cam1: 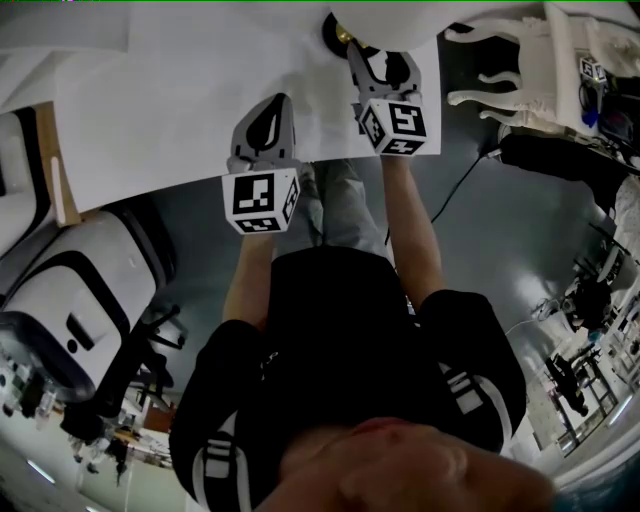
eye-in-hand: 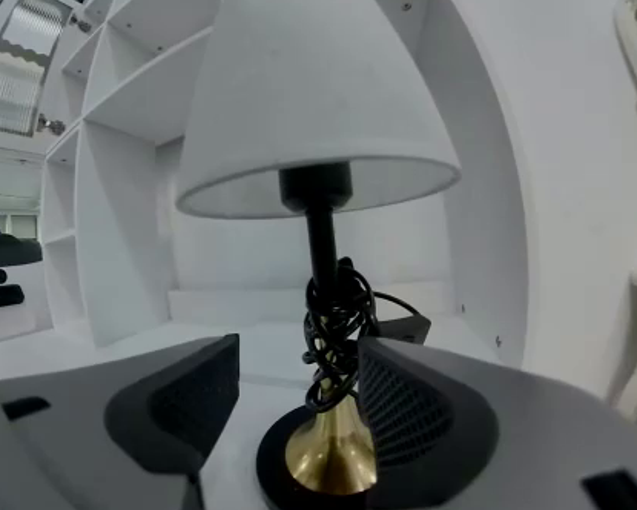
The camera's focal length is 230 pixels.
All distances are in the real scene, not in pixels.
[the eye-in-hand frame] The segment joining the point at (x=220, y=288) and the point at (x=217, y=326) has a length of 97 millimeters.
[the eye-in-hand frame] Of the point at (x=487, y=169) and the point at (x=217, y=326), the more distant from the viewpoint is the point at (x=217, y=326).
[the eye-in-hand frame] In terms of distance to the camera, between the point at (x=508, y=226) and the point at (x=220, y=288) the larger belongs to the point at (x=220, y=288).
